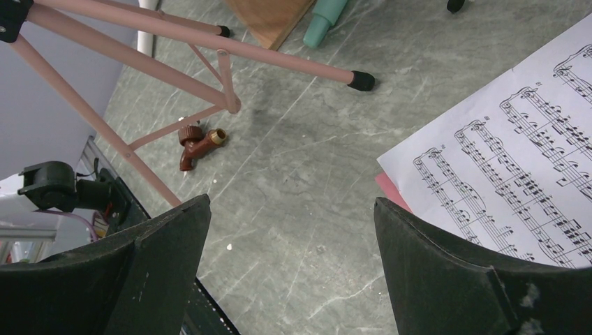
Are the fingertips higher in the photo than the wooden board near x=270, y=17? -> No.
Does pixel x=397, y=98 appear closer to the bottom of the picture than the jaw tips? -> No.
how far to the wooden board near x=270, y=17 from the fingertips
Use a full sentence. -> The straight-line distance between the gripper tips and the wooden board near x=270, y=17 is 38.5 centimeters.
